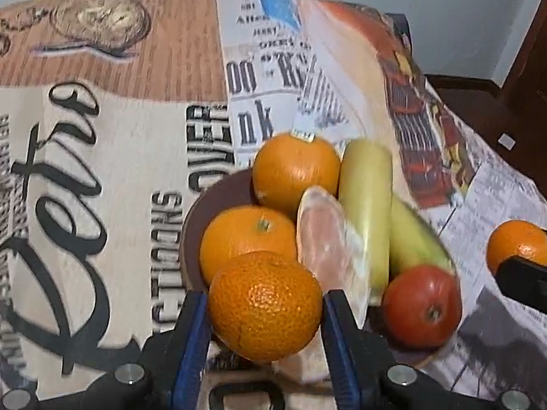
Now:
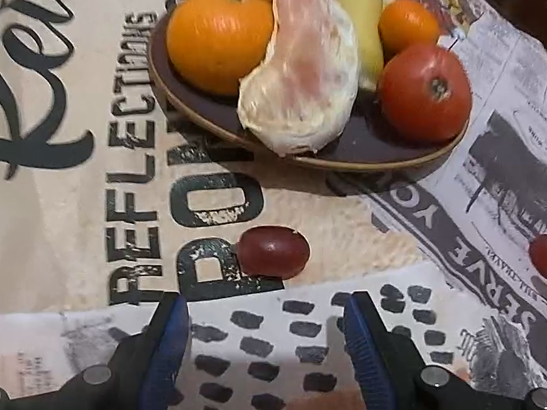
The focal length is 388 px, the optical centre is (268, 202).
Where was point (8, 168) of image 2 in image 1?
[63, 365]
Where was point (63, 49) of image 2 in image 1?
[96, 231]
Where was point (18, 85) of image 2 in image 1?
[58, 271]
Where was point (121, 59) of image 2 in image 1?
[154, 255]
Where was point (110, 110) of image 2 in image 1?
[151, 316]
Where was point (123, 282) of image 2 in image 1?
out of view
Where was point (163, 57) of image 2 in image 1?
[196, 269]
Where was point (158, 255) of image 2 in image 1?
out of view
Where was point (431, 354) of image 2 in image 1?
out of view
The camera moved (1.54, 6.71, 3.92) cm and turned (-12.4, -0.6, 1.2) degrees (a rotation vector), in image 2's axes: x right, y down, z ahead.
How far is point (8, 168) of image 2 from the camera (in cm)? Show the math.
Same point in image 1: (63, 365)
Lens distortion: too large to triangulate
Depth by eye: about 15.6 cm
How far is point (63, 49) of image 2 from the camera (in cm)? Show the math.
Same point in image 1: (96, 231)
Lens distortion: too large to triangulate
Depth by eye: about 20.9 cm
